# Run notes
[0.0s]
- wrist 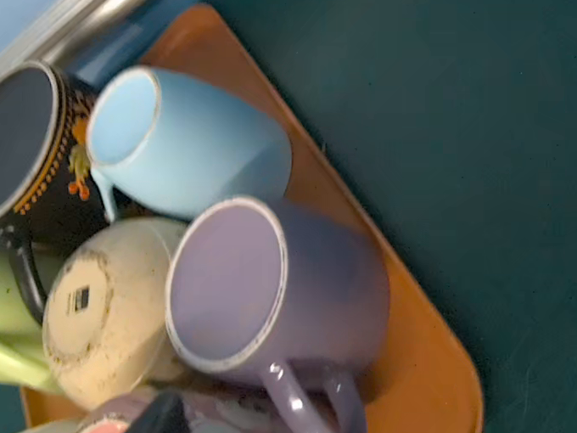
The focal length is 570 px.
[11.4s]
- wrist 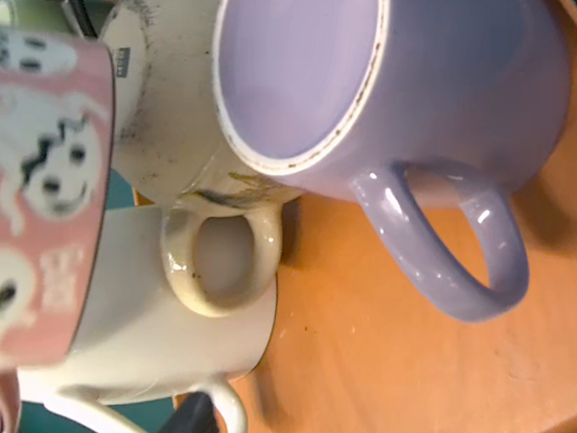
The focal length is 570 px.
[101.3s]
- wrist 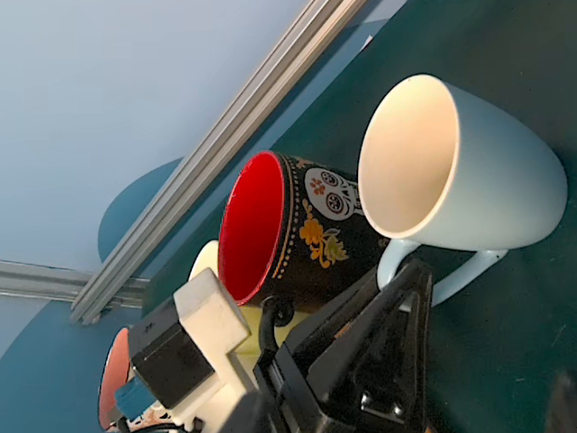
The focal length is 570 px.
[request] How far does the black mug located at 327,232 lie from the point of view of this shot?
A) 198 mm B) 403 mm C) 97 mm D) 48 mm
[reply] B
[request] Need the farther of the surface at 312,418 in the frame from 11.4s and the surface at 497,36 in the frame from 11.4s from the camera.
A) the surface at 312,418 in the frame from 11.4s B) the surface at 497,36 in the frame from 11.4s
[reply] A
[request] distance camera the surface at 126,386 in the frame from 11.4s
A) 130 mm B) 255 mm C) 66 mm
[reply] B
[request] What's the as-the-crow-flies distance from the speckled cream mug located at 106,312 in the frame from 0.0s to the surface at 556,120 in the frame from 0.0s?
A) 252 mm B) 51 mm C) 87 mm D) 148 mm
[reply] A
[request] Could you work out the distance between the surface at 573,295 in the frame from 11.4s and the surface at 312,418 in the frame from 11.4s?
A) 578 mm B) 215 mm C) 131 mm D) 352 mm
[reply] C
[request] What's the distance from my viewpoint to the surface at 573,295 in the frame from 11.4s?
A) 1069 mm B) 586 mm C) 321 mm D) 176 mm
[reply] D
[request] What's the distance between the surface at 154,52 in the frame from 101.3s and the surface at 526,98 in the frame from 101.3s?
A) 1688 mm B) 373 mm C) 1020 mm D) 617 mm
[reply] B
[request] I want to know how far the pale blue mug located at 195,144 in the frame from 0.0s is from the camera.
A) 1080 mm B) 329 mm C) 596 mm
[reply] B
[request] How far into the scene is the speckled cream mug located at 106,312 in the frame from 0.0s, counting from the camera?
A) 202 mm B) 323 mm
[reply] B
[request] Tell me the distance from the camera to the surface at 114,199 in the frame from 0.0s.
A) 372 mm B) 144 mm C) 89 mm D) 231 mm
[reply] A
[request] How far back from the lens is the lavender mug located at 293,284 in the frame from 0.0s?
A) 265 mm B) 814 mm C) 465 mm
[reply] A
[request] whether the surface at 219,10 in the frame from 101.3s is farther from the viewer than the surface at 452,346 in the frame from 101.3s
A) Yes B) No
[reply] A
